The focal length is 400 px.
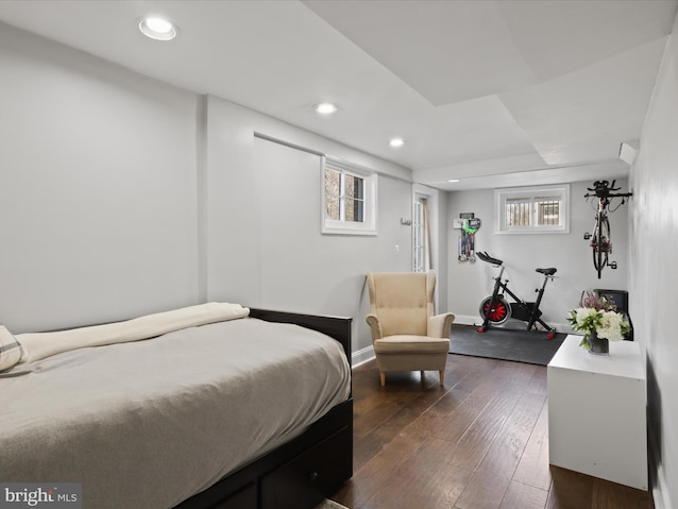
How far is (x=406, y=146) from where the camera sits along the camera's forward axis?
13.4 ft

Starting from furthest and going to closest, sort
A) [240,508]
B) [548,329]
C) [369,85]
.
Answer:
[548,329] > [369,85] > [240,508]

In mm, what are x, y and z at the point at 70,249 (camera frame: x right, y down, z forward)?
(-1419, -28, 2090)

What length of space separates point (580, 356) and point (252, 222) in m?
2.38

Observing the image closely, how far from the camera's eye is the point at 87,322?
2.15 m

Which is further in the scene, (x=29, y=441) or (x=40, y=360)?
(x=40, y=360)

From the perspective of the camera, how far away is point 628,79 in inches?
80.1

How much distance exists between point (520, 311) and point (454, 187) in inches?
85.0

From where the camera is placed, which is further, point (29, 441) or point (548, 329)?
point (548, 329)

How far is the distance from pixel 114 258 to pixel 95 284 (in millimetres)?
173

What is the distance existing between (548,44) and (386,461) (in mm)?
2223

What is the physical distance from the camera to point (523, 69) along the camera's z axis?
1698 mm

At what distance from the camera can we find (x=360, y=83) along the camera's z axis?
8.32 ft

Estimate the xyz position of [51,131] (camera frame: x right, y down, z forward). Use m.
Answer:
(-1.47, -0.63, 2.02)

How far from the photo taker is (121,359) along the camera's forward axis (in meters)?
1.64

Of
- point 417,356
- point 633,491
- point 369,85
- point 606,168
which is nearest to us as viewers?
point 633,491

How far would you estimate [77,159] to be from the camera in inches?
83.4

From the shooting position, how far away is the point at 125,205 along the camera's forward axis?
232 centimetres

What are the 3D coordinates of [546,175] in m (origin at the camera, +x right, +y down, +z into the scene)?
(2.61, -0.99, 4.97)

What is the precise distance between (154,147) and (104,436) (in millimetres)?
1865

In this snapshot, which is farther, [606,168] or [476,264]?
[476,264]

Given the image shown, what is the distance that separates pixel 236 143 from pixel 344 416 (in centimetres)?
201

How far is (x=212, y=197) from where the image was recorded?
2717 mm
